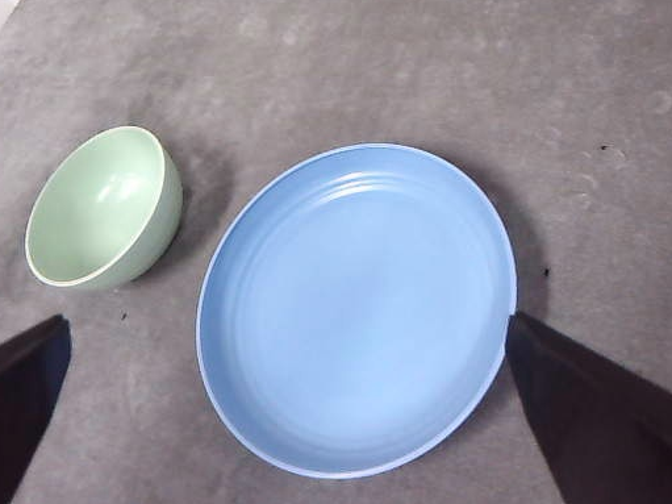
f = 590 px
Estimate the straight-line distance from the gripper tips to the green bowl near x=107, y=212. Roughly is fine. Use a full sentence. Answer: The distance from the fingertips to the green bowl is 43 centimetres.
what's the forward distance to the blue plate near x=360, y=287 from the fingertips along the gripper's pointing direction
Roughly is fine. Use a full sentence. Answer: Along the gripper's pointing direction, the blue plate lies ahead of the fingertips by 21 centimetres.
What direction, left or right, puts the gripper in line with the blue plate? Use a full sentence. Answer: Horizontally, the blue plate is offset from the gripper to the right.
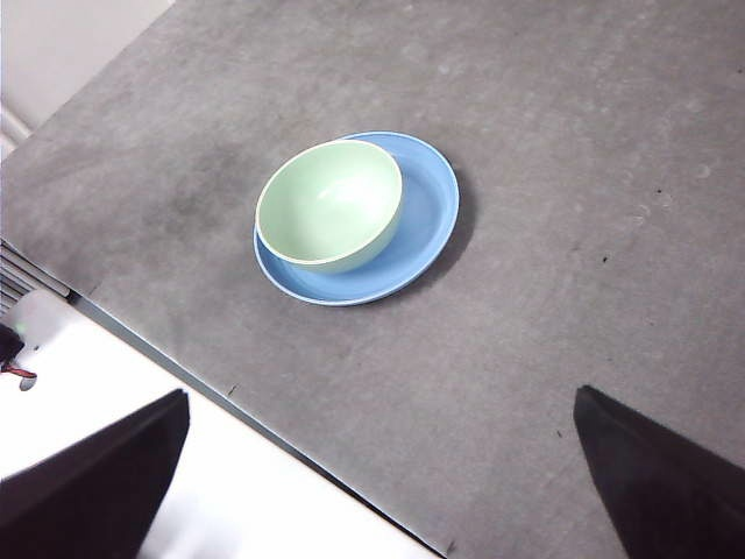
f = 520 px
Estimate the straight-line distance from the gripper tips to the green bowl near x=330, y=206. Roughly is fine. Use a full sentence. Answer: The distance from the fingertips to the green bowl is 40 centimetres.
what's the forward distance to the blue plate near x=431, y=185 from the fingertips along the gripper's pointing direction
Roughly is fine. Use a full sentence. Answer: Along the gripper's pointing direction, the blue plate lies ahead of the fingertips by 39 centimetres.
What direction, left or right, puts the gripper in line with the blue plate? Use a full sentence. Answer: Horizontally, the blue plate is offset from the gripper to the right.
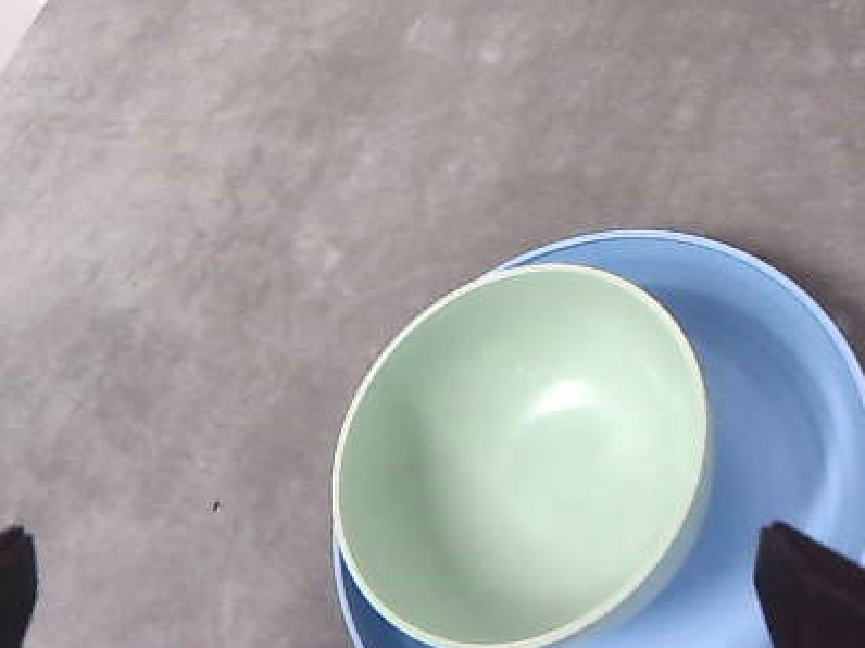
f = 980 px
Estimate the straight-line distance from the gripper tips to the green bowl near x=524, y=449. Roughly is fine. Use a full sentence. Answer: The distance from the fingertips to the green bowl is 26 centimetres.
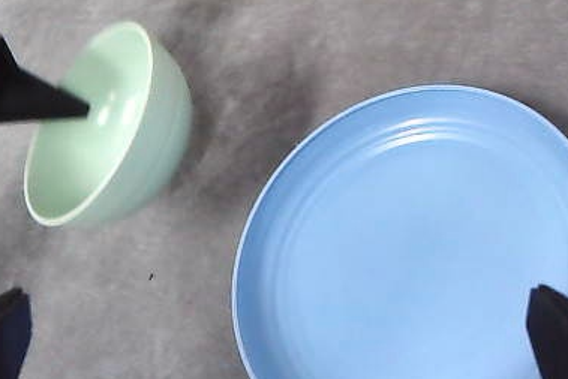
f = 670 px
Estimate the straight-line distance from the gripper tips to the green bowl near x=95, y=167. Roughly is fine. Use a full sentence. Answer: The distance from the fingertips to the green bowl is 38 centimetres.
